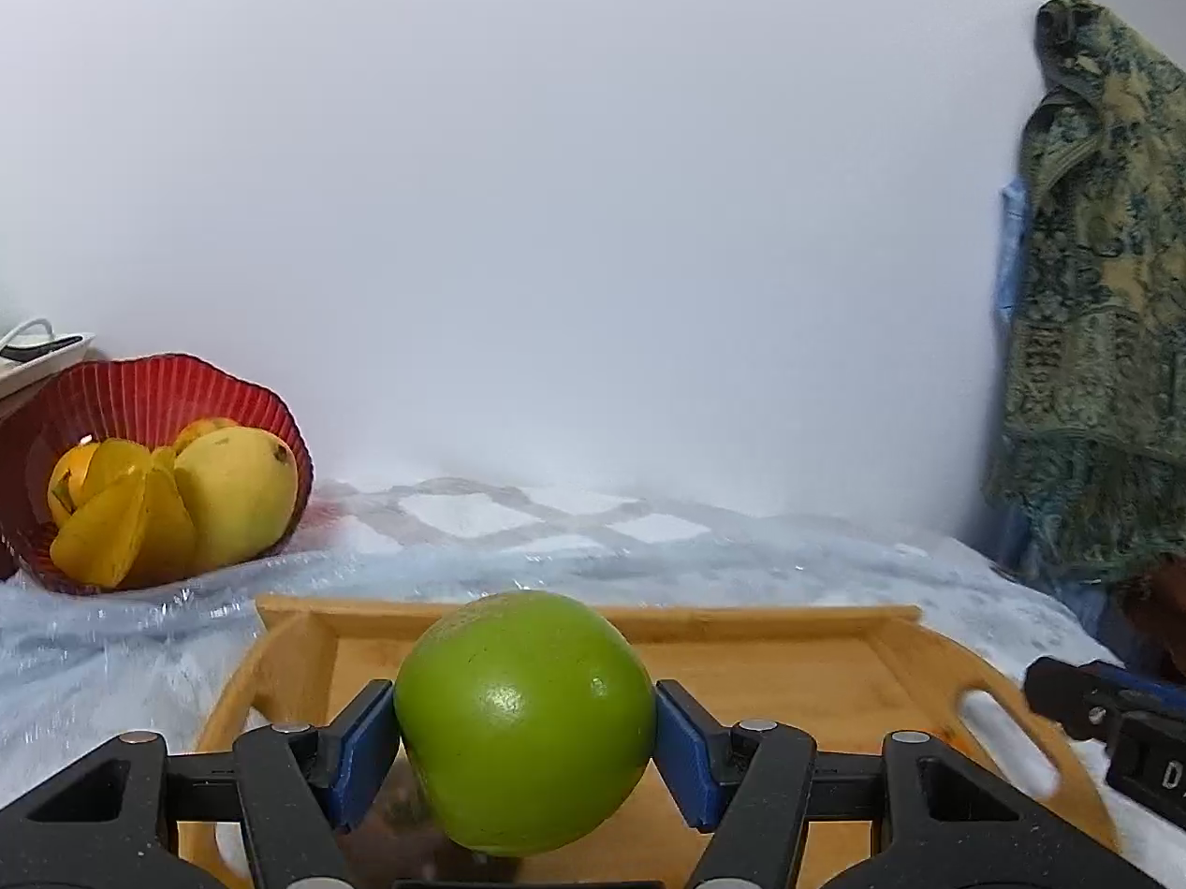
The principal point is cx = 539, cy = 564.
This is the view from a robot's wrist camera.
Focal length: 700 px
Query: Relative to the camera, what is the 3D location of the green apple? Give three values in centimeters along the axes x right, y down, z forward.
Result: (-0.1, 3.4, 11.9)
